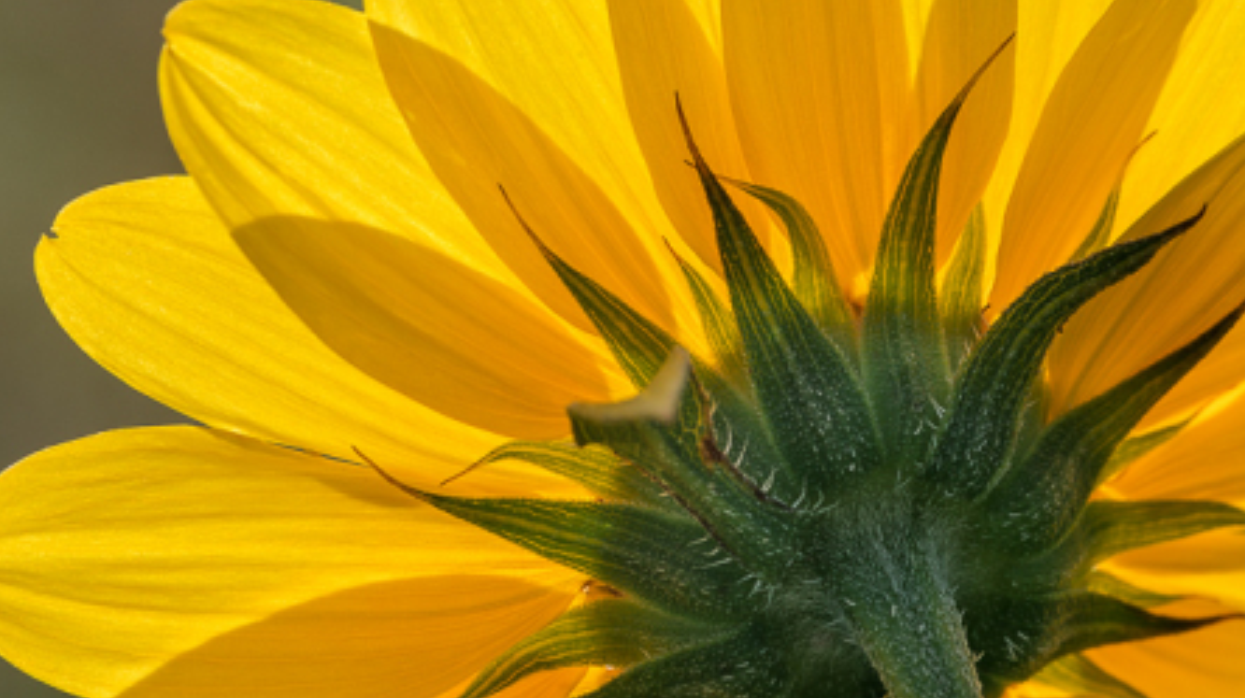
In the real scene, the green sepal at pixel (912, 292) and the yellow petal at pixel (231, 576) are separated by 3.9 centimetres, point to point.
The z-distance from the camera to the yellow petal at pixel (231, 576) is 12.4 centimetres.
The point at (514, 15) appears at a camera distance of 12.2 centimetres.
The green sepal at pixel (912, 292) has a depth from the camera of 12.3 centimetres.
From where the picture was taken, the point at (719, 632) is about 12.2 centimetres away.
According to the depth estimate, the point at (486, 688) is 12.4 centimetres from the camera.
